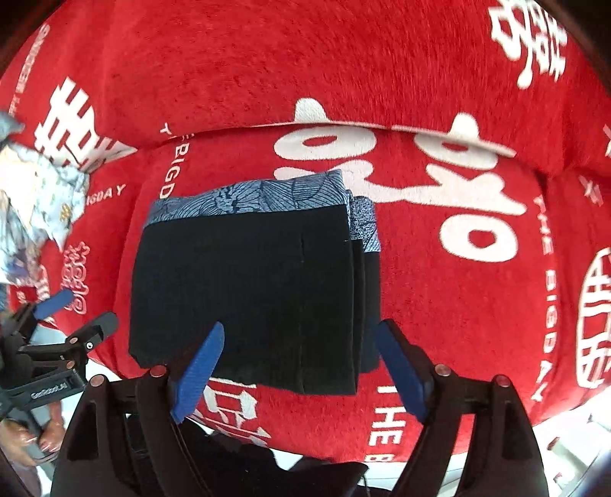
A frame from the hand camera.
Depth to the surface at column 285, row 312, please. around 19.9 centimetres
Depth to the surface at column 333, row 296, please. around 18.9 centimetres
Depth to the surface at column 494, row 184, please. around 23.7 centimetres
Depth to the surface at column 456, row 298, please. around 22.3 centimetres
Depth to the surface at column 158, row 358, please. around 22.0 centimetres
